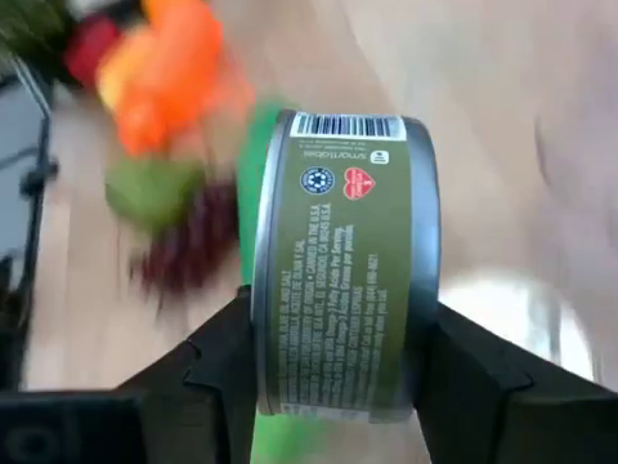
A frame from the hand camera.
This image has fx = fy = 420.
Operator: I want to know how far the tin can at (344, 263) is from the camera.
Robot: It's 8.0 centimeters away.
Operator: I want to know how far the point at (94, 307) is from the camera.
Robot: It's 40.9 centimeters away.
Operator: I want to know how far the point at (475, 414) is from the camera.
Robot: It's 6.6 centimeters away.
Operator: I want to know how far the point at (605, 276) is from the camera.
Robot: It's 27.9 centimeters away.
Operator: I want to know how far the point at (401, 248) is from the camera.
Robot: It's 8.1 centimeters away.
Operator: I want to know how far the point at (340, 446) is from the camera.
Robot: It's 28.3 centimeters away.
